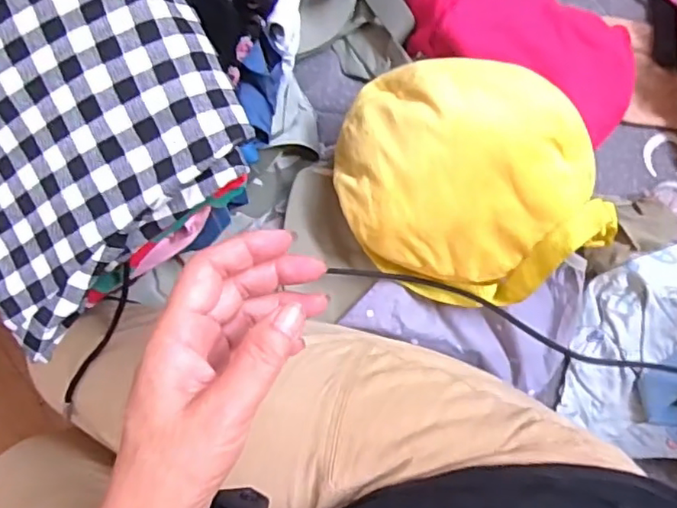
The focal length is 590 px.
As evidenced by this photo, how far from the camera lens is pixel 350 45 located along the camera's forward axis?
0.520 m

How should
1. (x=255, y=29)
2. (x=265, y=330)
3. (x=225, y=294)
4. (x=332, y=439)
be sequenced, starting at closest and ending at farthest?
(x=265, y=330)
(x=225, y=294)
(x=332, y=439)
(x=255, y=29)

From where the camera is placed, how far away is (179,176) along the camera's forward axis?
1.125 feet

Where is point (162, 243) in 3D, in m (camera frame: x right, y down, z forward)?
(-0.131, -0.008, 0.439)

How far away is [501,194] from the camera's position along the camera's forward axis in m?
0.405

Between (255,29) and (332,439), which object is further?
(255,29)

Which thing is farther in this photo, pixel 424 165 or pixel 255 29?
pixel 255 29

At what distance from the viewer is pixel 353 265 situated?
1.714 feet

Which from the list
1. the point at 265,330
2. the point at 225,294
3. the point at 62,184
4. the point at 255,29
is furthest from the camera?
the point at 255,29

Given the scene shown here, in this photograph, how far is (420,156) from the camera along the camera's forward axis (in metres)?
0.412

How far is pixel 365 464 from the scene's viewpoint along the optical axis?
0.389 meters

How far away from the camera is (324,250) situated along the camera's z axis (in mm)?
517

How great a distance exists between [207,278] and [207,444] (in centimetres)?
8.0

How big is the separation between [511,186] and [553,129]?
45 millimetres

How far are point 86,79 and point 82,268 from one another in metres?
0.114

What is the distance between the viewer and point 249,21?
45.0 centimetres

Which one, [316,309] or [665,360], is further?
[665,360]

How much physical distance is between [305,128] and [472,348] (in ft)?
0.775

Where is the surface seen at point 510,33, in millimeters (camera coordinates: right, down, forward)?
(128, -164, 440)

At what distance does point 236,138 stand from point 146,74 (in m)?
0.062

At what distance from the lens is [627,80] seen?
0.439 metres

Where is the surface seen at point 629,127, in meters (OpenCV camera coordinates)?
(0.247, -0.107, 0.503)

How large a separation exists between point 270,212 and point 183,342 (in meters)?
0.272
